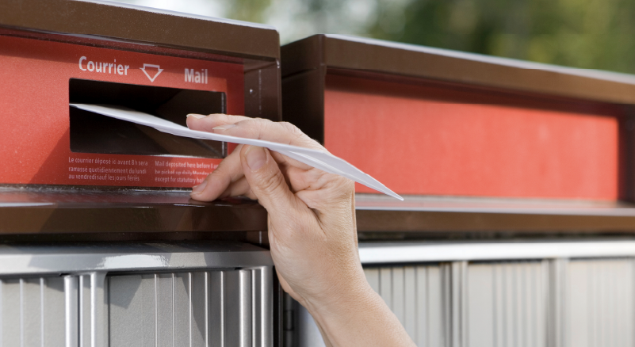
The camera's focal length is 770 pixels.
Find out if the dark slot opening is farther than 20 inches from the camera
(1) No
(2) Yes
2

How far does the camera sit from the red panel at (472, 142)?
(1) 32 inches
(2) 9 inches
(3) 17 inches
1

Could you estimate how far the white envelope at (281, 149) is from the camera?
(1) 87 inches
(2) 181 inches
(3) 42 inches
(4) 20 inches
4

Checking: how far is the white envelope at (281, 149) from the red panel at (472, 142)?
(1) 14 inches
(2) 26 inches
1

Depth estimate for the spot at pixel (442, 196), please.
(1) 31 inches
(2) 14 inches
1

